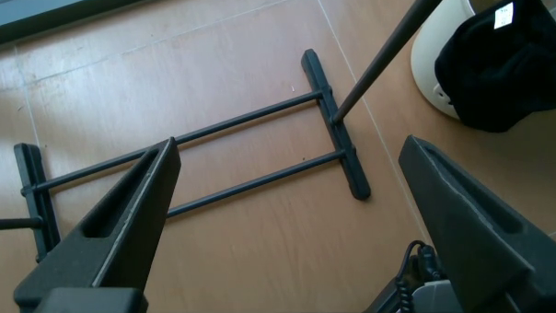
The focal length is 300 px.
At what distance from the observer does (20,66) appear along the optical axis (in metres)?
0.803

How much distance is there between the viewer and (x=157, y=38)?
2.709ft

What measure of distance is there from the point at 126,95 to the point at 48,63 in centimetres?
24.8

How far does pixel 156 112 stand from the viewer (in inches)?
30.42

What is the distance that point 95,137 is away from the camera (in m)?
0.755

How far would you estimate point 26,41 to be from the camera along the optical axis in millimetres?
818

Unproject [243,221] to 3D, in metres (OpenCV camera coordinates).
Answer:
(-0.083, 0.157, 0.724)

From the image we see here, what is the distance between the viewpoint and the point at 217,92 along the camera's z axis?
791 millimetres

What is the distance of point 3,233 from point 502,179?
48.23 inches

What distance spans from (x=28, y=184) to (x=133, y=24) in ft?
1.639

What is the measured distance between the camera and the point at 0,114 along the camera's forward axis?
2.530 ft

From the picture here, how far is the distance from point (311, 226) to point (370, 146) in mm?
250

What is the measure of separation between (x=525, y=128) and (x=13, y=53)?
137.7cm

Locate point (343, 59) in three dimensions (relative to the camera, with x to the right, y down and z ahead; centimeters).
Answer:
(17.7, -26.2, 81.8)

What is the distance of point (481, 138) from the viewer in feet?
2.527

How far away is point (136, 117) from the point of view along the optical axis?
0.769 meters

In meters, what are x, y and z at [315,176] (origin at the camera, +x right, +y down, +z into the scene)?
(0.092, 0.049, 0.750)

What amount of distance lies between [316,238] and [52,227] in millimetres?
635
